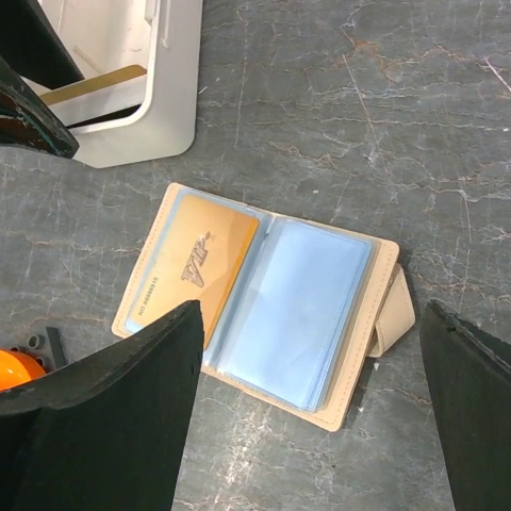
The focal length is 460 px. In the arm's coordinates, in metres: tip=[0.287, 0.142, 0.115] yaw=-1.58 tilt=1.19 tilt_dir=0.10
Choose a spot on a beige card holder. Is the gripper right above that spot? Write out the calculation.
Beige card holder: at (382, 318)
Going straight down, the gripper lands at: (360, 340)
Gap right in the picture ≈ 0.011 m
Gap up in the picture ≈ 0.010 m
Picture right, in the arm's axes = (cos(yaw), sin(yaw)) = (cos(-1.58), sin(-1.58)) = (-0.009, -1.000)
Picture up, in the arm's axes = (-sin(yaw), cos(yaw)) = (1.000, -0.009)
Move = gap right * picture right + gap up * picture up = 0.011 * (-0.009, -1.000) + 0.010 * (1.000, -0.009) = (0.010, -0.011) m
Target = tip + move = (0.287, 0.142) + (0.010, -0.011) = (0.297, 0.131) m
Length of the move = sqrt(0.010^2 + (-0.011)^2) = 0.015 m
Lined up (within 0.02 m)? 0.015 < 0.02, so yes
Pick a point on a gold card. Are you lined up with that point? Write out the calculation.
Gold card: at (210, 234)
Going straight down, the gripper lands at: (360, 340)
Gap right in the picture ≈ -0.092 m
Gap up in the picture ≈ 0.066 m
Picture right, in the arm's axes = (cos(yaw), sin(yaw)) = (cos(-1.58), sin(-1.58)) = (-0.009, -1.000)
Picture up, in the arm's axes = (-sin(yaw), cos(yaw)) = (1.000, -0.009)
Move = gap right * picture right + gap up * picture up = -0.092 * (-0.009, -1.000) + 0.066 * (1.000, -0.009) = (0.067, 0.091) m
Target = tip + move = (0.287, 0.142) + (0.067, 0.091) = (0.354, 0.233) m
Length of the move = sqrt(0.067^2 + 0.091^2) = 0.113 m
Lined up (within 0.02 m)? 0.113 >= 0.02, so no
